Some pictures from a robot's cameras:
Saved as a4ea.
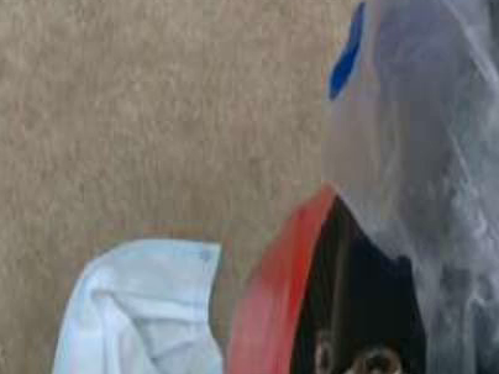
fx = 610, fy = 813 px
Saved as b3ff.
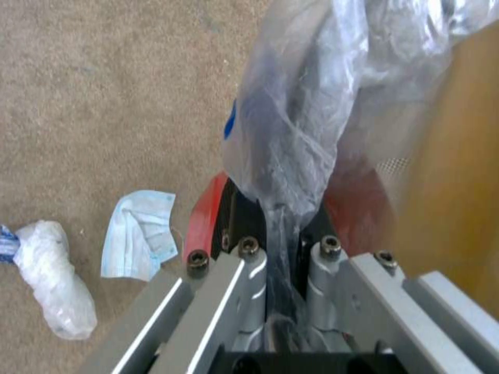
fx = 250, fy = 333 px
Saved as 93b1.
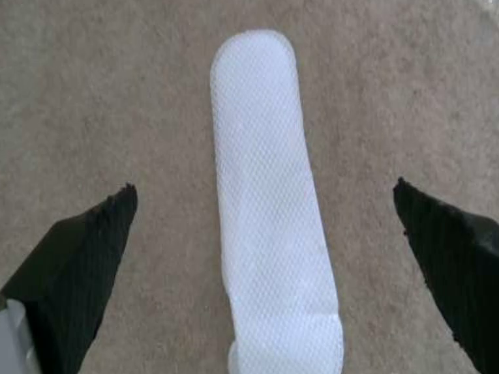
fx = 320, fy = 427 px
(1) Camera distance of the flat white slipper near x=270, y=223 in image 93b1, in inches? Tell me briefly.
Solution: Roughly 10.6 inches from the viewpoint.
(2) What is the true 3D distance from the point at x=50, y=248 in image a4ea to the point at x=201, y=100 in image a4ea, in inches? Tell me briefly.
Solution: Approximately 5.0 inches.
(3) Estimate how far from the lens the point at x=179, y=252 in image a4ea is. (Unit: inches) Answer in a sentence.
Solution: The point at x=179, y=252 in image a4ea sits about 16.3 inches away.
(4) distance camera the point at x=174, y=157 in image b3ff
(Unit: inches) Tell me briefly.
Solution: Around 18.0 inches.
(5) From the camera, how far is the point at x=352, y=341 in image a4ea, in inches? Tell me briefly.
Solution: 3.9 inches.
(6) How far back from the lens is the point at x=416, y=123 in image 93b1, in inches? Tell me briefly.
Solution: 12.7 inches or so.
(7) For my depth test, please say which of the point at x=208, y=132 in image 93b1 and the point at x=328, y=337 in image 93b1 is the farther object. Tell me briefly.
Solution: Looks like the point at x=208, y=132 in image 93b1.
